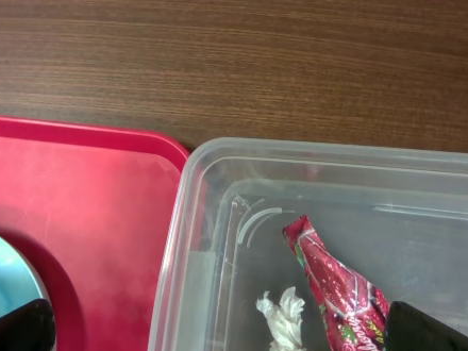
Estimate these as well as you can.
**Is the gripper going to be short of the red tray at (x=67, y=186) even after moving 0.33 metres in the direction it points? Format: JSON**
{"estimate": false}

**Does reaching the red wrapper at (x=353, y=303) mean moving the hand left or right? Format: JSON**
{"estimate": "right"}

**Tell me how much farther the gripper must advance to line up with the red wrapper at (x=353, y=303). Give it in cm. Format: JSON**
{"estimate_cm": 9.3}

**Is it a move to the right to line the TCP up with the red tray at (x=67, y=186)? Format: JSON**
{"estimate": false}

